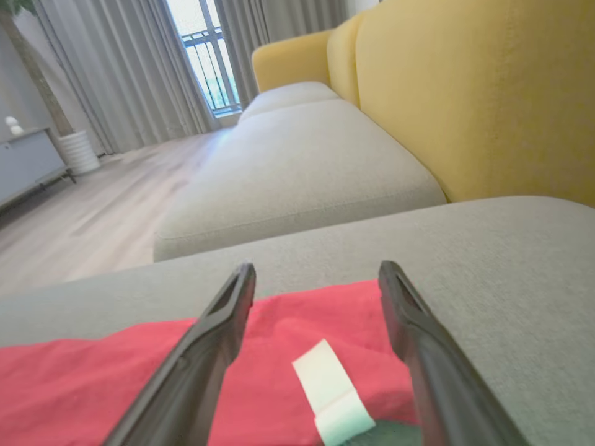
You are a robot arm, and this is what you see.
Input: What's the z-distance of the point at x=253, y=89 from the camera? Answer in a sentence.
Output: It's roughly 339 cm from the lens.
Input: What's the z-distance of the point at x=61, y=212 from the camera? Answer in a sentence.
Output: It's roughly 205 cm from the lens.
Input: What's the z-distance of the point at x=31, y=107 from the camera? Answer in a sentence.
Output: It's roughly 284 cm from the lens.
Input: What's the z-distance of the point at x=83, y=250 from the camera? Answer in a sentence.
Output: It's roughly 143 cm from the lens.
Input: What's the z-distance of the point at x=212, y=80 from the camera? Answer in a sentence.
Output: It's roughly 351 cm from the lens.
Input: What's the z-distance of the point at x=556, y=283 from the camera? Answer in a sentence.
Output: It's roughly 22 cm from the lens.
